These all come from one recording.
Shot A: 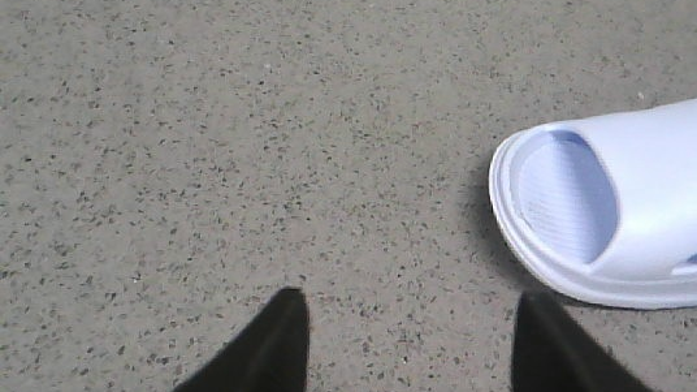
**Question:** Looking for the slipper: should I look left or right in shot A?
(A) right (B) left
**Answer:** (A) right

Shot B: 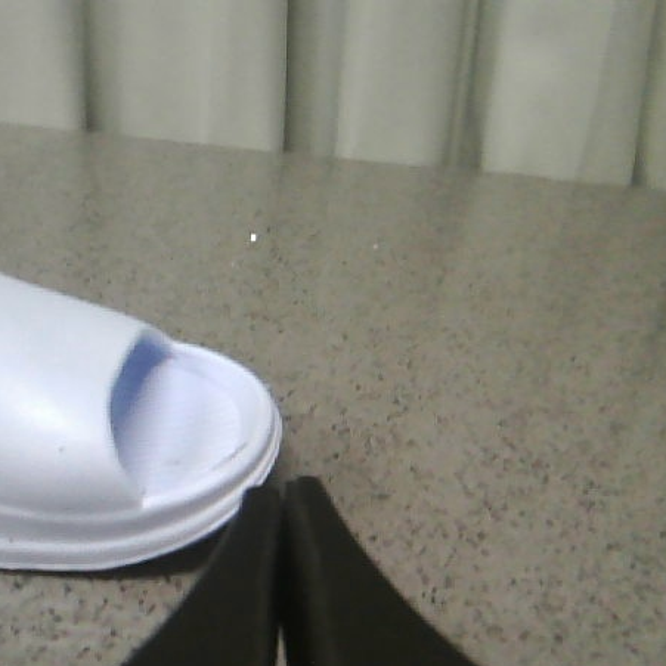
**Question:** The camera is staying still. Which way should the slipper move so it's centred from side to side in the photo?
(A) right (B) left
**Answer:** (A) right

